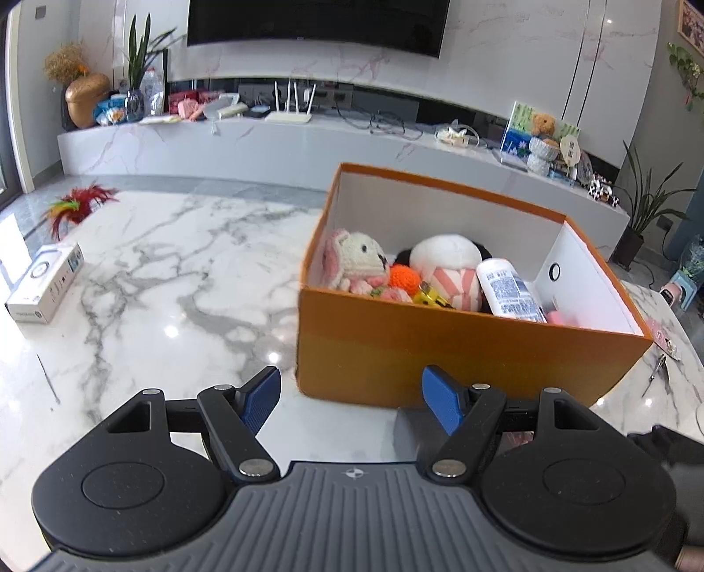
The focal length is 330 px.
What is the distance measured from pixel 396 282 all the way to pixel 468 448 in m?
0.247

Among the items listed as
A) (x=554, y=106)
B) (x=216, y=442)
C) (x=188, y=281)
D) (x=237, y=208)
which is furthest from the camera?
(x=554, y=106)

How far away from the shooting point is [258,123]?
4.075 feet

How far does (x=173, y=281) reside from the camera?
32.8 centimetres

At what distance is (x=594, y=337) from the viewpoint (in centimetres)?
18.7

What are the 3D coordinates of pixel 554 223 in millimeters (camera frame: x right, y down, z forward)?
(250, -88, 349)

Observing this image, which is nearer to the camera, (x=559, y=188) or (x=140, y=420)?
(x=140, y=420)

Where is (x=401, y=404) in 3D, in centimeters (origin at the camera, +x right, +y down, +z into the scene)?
(3.7, 8.7, 24.8)

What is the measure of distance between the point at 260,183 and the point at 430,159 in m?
0.774

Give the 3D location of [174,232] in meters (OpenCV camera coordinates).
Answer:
(-0.248, -0.085, 0.399)

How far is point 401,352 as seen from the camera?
8.07 inches

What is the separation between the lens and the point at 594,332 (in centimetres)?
18.4

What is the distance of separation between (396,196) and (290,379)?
223 millimetres

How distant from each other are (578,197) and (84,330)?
1734mm

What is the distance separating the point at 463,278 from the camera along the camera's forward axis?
0.970 ft

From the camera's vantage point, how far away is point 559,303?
34.5 centimetres

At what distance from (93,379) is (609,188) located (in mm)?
1933

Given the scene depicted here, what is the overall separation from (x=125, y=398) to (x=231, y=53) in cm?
167.3

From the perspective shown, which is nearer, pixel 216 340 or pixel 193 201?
pixel 216 340

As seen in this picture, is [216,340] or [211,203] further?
[211,203]

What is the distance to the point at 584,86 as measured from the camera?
107.2cm

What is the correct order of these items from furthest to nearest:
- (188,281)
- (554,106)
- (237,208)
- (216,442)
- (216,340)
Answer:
(554,106)
(237,208)
(188,281)
(216,340)
(216,442)

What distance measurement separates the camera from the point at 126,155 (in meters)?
1.355
